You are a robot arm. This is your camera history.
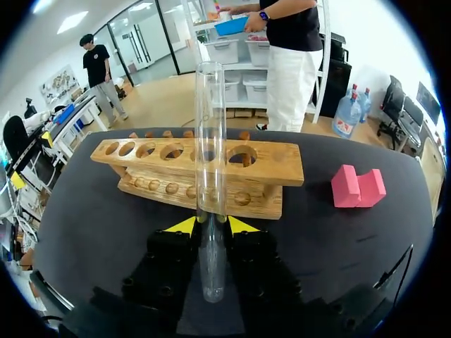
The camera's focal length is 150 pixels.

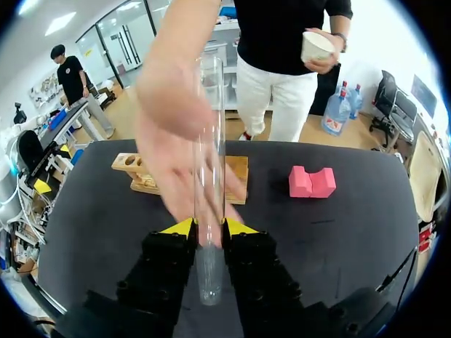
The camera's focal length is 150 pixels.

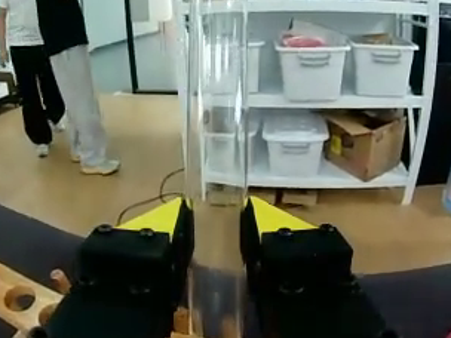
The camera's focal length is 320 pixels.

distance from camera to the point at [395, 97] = 1.206 m
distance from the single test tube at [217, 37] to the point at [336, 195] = 1.649 m
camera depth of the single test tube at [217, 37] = 0.084 m
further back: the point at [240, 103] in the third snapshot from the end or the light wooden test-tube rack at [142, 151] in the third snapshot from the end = the point at [240, 103] in the third snapshot from the end
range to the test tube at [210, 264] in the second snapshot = 0.092 m
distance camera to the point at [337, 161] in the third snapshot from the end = 0.179 m
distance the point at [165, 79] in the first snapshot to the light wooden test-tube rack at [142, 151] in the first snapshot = 3.577 m
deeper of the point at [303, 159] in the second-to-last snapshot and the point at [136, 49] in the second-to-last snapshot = the point at [136, 49] in the second-to-last snapshot
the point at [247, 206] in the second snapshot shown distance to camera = 0.255 m
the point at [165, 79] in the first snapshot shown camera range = 2.908 m
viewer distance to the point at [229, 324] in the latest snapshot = 0.107 m
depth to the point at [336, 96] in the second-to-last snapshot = 1.087 m
